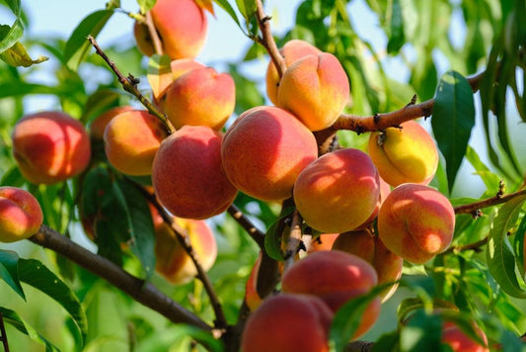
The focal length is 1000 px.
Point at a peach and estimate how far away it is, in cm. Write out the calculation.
Position in the image: (335, 282)
Opposite edges: (291, 266), (379, 300)
Apparent span = √((379 - 291)² + (300 - 266)²) = 94 px
True span ≈ 6.3 cm
Depth = focal length · true span / apparent span = 1000 · 6.3 / 94 = 67.0 cm
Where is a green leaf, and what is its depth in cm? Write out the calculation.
Position in the image: (453, 121)
Opposite edges: (450, 191), (454, 71)
Apparent span = √((454 - 450)² + (191 - 71)²) = 120 px
True span ≈ 9.1 cm
Depth = focal length · true span / apparent span = 1000 · 9.1 / 120 = 75.8 cm
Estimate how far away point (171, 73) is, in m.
1.032
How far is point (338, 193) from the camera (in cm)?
79.3
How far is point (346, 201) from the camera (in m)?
0.795
